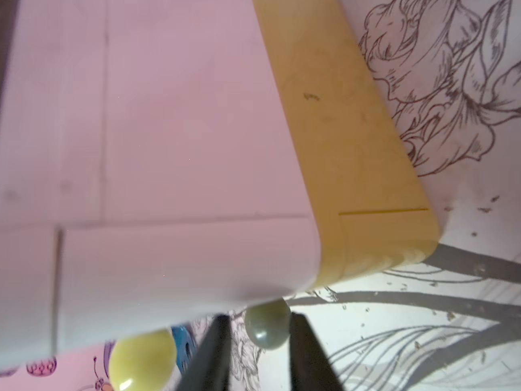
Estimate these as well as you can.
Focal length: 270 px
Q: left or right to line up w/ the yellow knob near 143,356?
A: left
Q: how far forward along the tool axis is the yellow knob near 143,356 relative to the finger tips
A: 12 millimeters
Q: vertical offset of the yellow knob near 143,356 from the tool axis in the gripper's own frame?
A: down 34 millimeters
